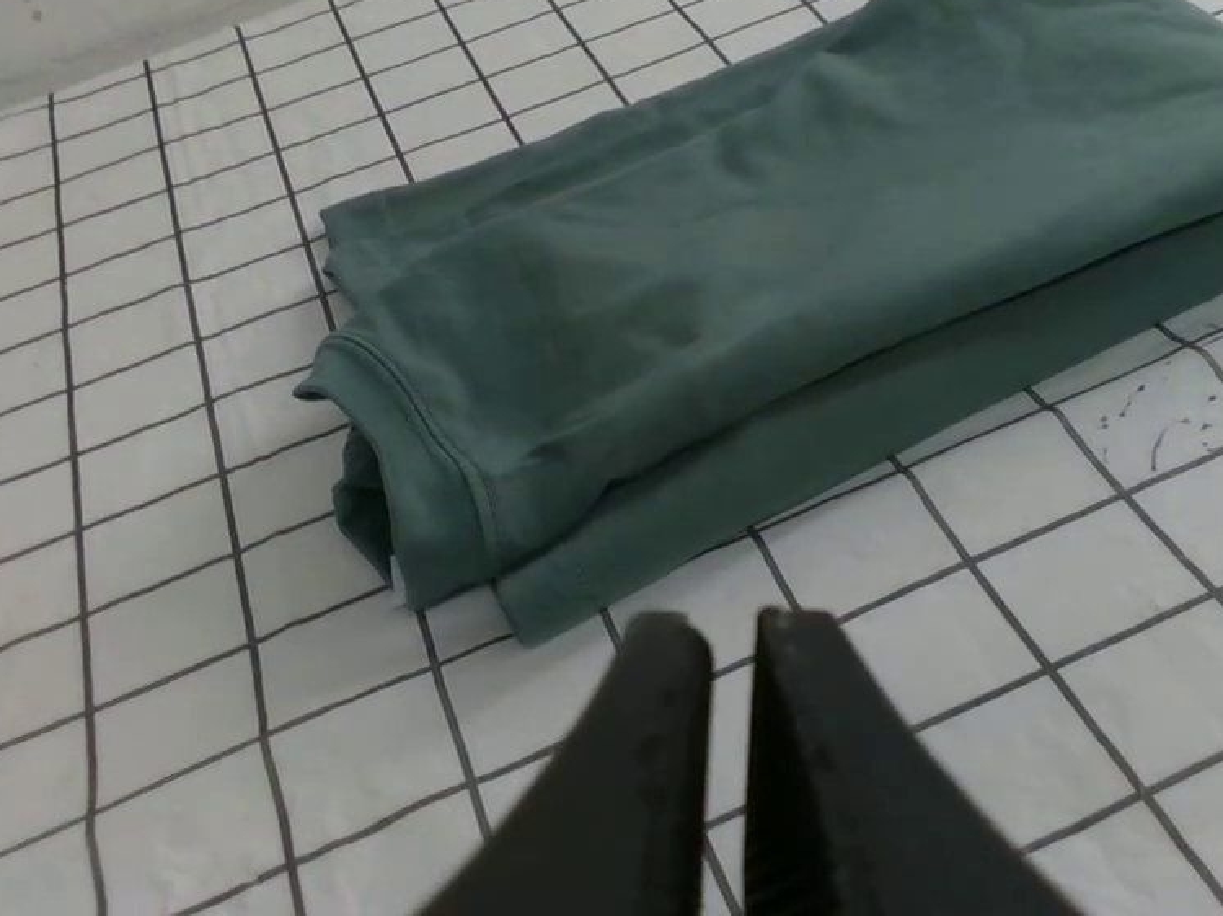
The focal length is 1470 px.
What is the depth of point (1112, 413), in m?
0.438
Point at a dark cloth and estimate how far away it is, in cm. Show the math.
Location: (726, 290)
Opposite edges: (346, 469), (1221, 24)
Apparent size = √((1221 - 346)² + (469 - 24)²) = 982 px
Real size ≈ 32.5 cm
Distance = focal length × real size / apparent size = 1470 × 32.5 / 982 = 48.7 cm
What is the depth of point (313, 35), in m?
0.730
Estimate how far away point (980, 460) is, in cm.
43.4
